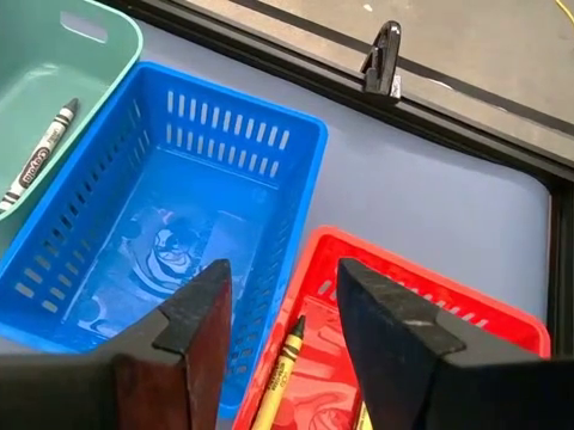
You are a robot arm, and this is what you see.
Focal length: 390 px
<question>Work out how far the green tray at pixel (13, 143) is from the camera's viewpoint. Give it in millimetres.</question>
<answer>Somewhere near 225 millimetres.</answer>
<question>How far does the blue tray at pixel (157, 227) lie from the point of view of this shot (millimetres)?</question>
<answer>The blue tray at pixel (157, 227) sits about 223 millimetres away.</answer>
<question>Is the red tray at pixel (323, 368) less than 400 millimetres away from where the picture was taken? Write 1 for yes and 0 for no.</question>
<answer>1</answer>
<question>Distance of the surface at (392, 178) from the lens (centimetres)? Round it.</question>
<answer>Roughly 28 centimetres from the viewpoint.</answer>
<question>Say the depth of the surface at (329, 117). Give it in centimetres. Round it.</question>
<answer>Its depth is about 29 centimetres.</answer>
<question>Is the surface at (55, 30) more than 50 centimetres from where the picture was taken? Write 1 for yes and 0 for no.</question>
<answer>0</answer>
